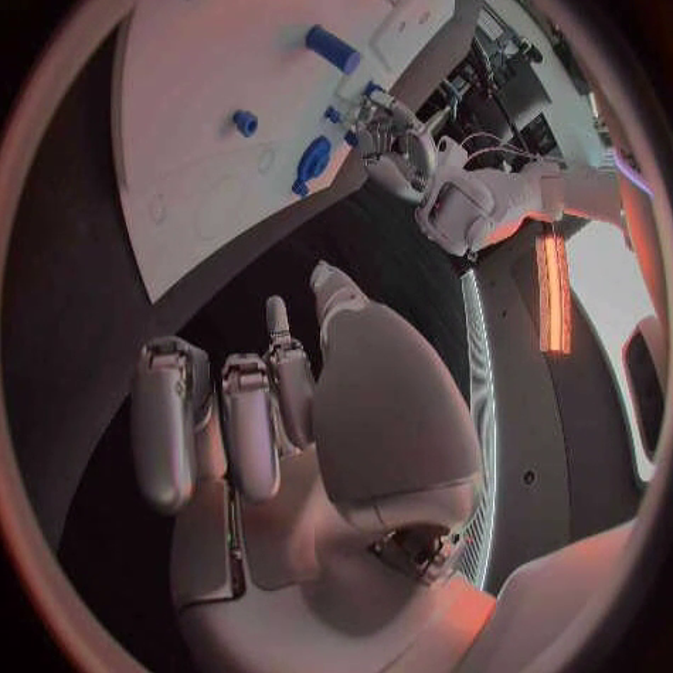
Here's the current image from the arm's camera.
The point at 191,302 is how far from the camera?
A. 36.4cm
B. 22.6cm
B
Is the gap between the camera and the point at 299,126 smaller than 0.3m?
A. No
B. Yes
B
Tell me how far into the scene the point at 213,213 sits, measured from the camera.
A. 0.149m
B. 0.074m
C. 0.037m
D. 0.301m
A
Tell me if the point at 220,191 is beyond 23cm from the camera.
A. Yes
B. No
B
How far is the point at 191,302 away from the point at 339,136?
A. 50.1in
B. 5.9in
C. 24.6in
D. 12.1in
D
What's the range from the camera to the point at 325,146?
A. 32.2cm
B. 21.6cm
B
